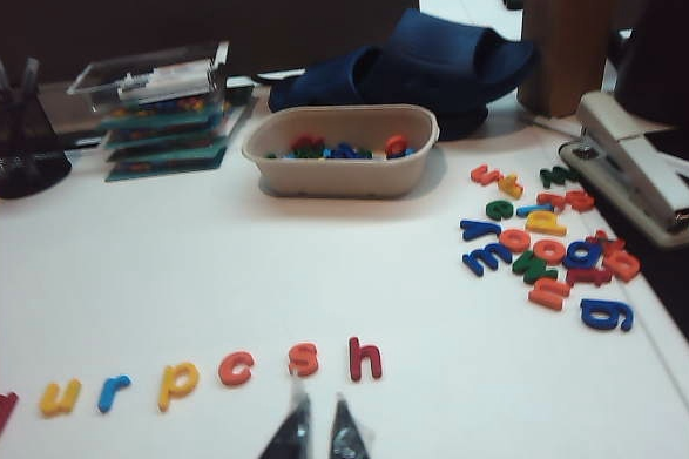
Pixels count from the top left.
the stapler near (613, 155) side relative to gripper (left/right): right
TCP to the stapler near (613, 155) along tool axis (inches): 14
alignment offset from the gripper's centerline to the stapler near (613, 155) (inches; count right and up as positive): (8, -5)
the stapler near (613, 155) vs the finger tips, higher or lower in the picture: higher
